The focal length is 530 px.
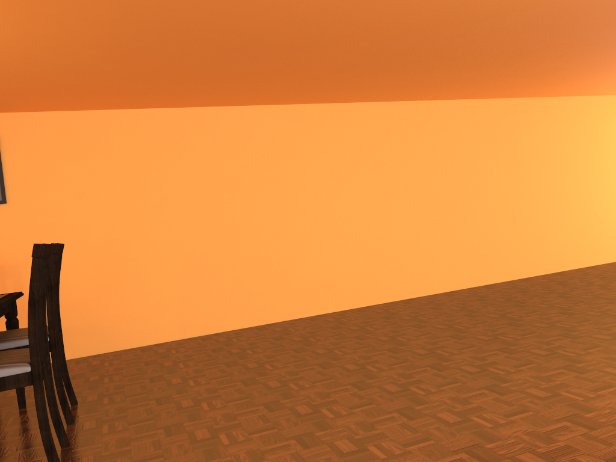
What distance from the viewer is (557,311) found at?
3.51 meters

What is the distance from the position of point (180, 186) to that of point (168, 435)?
223 cm

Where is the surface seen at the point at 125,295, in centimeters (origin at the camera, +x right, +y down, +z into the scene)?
(-131, 46, 382)

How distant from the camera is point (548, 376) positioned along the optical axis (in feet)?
7.47

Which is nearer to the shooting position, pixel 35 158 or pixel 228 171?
pixel 35 158

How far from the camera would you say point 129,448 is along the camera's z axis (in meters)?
2.00

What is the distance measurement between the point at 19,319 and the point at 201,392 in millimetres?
1741

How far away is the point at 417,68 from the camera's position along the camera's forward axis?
360cm

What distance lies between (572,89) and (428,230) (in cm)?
195

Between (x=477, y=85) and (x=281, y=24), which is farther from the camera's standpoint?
(x=477, y=85)

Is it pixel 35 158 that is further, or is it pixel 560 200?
pixel 560 200

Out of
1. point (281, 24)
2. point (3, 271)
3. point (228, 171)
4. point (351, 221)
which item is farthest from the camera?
point (351, 221)

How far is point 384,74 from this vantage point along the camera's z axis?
368 cm

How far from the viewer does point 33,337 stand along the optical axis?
1803 mm

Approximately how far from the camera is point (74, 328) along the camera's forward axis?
146 inches

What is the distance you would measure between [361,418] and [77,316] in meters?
2.46

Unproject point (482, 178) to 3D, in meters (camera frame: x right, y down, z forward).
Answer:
(1.62, -0.48, 4.93)

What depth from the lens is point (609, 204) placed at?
5.48 metres

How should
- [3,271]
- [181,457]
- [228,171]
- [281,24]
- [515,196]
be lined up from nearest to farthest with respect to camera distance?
[181,457] < [281,24] < [3,271] < [228,171] < [515,196]

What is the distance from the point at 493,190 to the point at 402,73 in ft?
5.94

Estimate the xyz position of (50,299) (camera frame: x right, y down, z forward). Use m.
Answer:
(-1.13, 0.30, 2.35)

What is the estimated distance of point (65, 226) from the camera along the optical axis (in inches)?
145

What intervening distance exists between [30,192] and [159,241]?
91 centimetres
